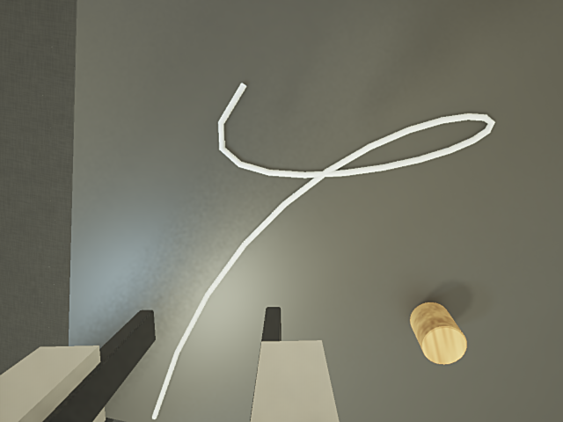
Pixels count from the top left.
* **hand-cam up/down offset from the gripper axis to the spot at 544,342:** 6.1 cm down
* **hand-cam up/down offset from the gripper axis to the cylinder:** 4.3 cm down
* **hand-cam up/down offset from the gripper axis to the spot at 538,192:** 4.1 cm up
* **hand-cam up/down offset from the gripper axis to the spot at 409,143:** 7.1 cm up
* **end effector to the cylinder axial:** 8.7 cm
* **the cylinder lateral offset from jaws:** 11.8 cm to the right
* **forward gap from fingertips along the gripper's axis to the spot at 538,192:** 10.2 cm
